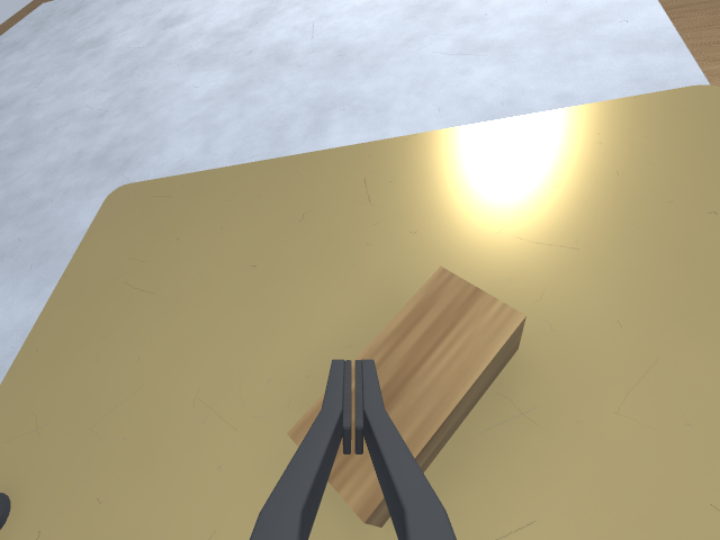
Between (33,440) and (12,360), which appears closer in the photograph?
(33,440)

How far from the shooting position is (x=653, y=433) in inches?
5.24

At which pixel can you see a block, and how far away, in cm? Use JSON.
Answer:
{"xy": [425, 378], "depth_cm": 13.2}

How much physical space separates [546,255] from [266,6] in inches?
17.37

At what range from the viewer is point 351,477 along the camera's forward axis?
0.393ft

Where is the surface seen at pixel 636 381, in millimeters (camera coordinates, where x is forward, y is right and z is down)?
(143, 101, 41)

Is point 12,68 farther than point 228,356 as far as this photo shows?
Yes

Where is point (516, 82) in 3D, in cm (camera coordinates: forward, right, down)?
(26.2, 10.5, -12.5)

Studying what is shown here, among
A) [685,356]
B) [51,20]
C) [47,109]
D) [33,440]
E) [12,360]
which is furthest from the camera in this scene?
[51,20]

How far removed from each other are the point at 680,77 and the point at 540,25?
0.110 metres

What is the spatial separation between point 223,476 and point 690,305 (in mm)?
197

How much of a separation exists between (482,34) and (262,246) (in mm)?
243

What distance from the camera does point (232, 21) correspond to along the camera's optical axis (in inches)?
17.42

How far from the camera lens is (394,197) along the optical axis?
225 millimetres

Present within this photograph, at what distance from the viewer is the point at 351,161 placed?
0.252m

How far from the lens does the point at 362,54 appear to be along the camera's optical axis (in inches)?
13.06

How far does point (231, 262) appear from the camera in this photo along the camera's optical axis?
0.735ft

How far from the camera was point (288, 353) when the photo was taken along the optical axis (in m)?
0.182
